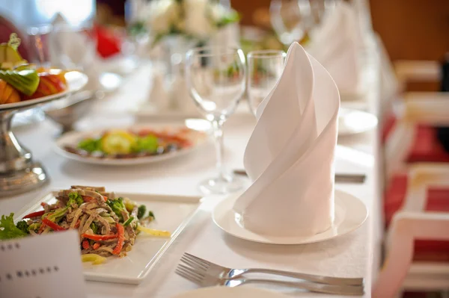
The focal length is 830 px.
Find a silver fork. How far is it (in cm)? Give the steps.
Position in the image: (239, 272)
Endpoints: (181, 260), (362, 284)
Size in the image = √((362 − 181)² + (284 − 260)²) = 183 px
True size ≈ 19.8 cm
Distance from the camera = focal length × true size / size in the image = 830 × 19.8 / 183 = 89.8 cm
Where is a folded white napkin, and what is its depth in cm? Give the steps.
Position in the image: (293, 153)
Endpoints: (280, 234), (307, 53)
Size in the image = √((307 − 280)² + (234 − 53)²) = 183 px
True size ≈ 21.0 cm
Distance from the camera = focal length × true size / size in the image = 830 × 21.0 / 183 = 95.2 cm
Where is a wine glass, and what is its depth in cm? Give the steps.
Position in the image: (217, 101)
Endpoints: (214, 47), (221, 193)
Size in the image = √((221 − 214)² + (193 − 47)²) = 146 px
True size ≈ 20.2 cm
Distance from the camera = focal length × true size / size in the image = 830 × 20.2 / 146 = 114.8 cm
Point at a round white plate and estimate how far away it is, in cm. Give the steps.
Position in the image: (340, 226)
Endpoints: (218, 225), (366, 217)
Size in the image = √((366 − 218)² + (225 − 217)²) = 148 px
True size ≈ 17.8 cm
Distance from the camera = focal length × true size / size in the image = 830 × 17.8 / 148 = 99.8 cm
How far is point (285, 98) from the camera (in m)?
0.949
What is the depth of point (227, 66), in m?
1.118
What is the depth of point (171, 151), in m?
1.300
